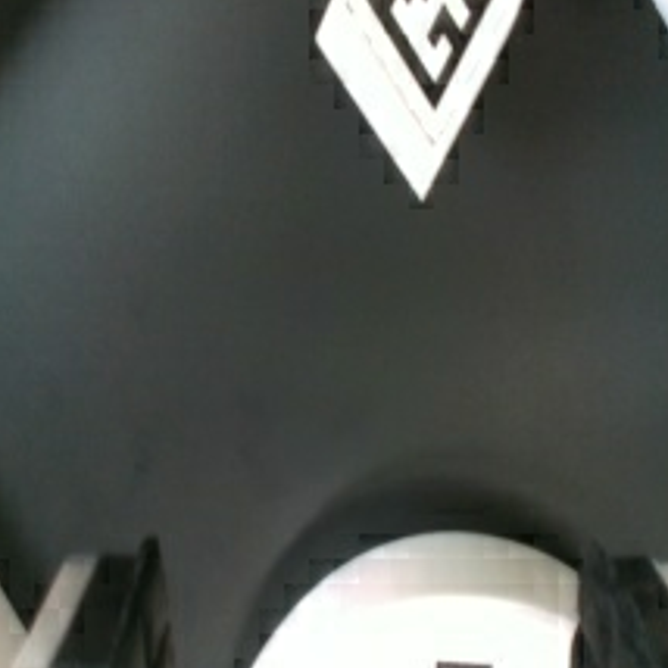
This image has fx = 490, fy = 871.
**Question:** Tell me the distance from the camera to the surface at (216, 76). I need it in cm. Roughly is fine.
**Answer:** The depth is 14 centimeters.

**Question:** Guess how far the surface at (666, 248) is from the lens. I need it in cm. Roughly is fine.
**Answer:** Depth: 15 centimeters.

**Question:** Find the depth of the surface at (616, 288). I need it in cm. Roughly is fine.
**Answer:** The surface at (616, 288) sits about 15 centimeters away.

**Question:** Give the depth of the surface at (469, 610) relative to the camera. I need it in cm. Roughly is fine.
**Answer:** Approximately 17 centimeters.

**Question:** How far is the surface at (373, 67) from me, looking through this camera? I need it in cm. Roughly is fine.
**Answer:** Roughly 10 centimeters from the viewpoint.

